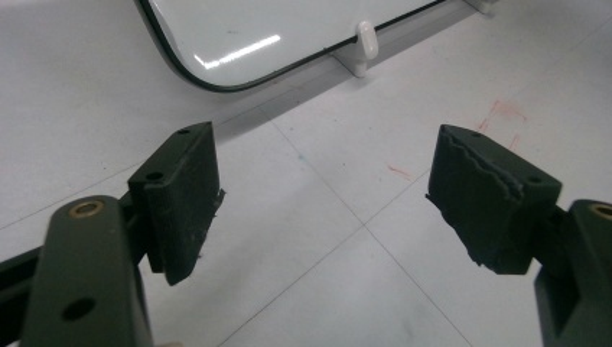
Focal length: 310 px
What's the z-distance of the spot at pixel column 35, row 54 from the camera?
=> 7.1 inches
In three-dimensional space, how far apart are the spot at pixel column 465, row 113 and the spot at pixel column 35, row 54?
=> 10.7 inches
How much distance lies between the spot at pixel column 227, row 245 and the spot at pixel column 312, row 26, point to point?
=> 4.9 inches
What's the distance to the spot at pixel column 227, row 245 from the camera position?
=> 5.7 inches
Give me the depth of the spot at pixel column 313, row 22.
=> 6.8 inches
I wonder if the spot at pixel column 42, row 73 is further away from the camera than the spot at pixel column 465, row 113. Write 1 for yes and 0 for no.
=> 0
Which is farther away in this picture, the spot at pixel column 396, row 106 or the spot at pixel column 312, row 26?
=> the spot at pixel column 396, row 106
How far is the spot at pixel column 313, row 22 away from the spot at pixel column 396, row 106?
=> 3.0 inches
